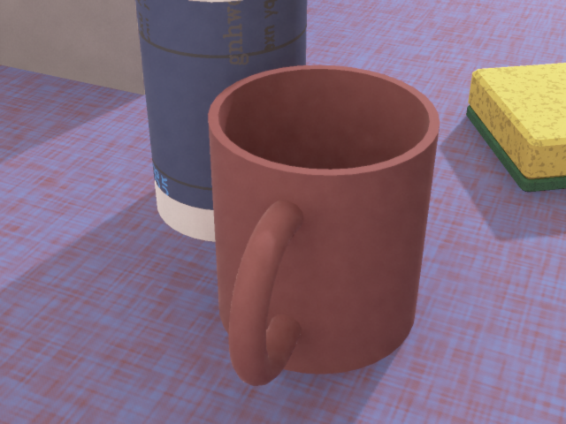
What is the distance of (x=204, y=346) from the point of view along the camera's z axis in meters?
0.268

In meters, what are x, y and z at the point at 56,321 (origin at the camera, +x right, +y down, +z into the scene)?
(-0.078, 0.038, 0.278)

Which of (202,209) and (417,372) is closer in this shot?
(417,372)

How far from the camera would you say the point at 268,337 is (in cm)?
23.9

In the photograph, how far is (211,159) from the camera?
24.3cm

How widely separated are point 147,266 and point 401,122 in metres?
0.110

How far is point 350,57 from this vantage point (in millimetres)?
458

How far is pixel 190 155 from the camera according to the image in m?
0.295

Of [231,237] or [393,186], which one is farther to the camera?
[231,237]

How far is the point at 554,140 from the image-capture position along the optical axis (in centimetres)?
33.2

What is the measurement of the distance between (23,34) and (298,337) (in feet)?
0.878

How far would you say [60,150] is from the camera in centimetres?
37.3

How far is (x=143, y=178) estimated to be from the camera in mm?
353

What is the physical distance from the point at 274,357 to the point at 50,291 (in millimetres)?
103

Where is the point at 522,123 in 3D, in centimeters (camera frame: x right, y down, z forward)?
(10.1, -3.8, 34.3)

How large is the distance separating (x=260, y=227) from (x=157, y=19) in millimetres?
98

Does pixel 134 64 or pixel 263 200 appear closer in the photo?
pixel 263 200
